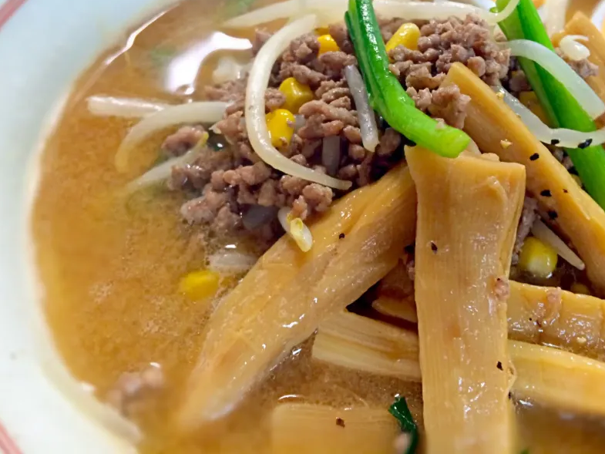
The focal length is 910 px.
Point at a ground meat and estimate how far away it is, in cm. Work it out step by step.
Location: (327, 119)
Endpoints: (182, 208), (490, 35)
Apparent size = √((490 - 182)² + (208 - 35)²) = 353 px
True size ≈ 7.8 cm
Distance from the camera = focal length · true size / apparent size = 910 · 7.8 / 353 = 20.1 cm
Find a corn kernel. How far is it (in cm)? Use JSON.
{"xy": [537, 258], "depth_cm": 19.5}
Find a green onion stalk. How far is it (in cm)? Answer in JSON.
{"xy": [562, 107], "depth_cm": 19.9}
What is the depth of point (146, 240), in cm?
20.9
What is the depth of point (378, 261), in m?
0.186
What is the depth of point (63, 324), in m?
0.196
